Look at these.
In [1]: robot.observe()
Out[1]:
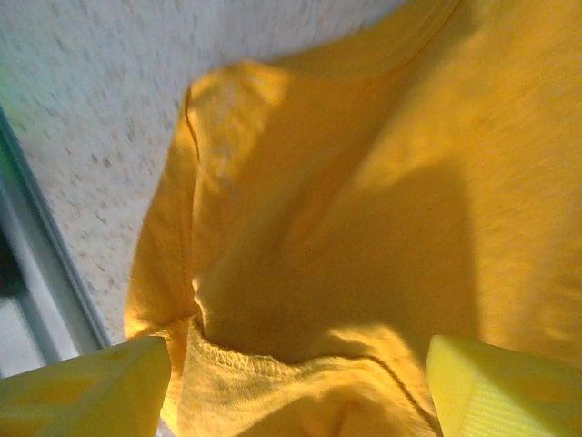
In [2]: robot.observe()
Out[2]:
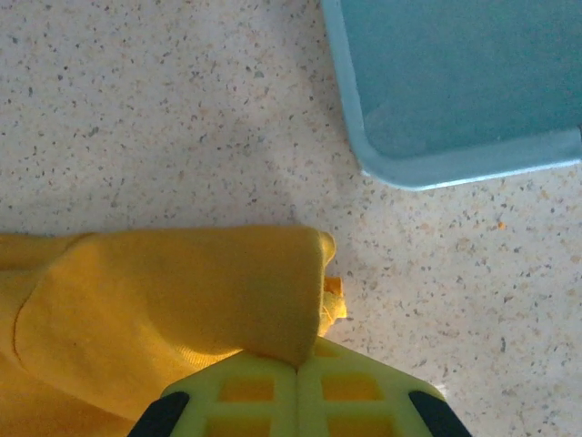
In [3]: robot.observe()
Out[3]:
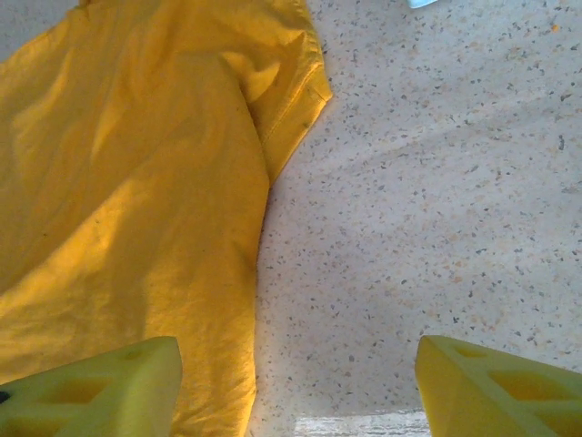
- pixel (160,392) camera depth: 8 cm
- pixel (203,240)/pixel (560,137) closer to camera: pixel (560,137)
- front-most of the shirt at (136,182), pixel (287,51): pixel (287,51)
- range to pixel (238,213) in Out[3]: 25 cm
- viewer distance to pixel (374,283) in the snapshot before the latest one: 19 cm
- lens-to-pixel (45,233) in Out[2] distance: 21 cm
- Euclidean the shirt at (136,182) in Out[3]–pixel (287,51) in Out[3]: 16 cm
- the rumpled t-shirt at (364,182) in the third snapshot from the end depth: 17 cm
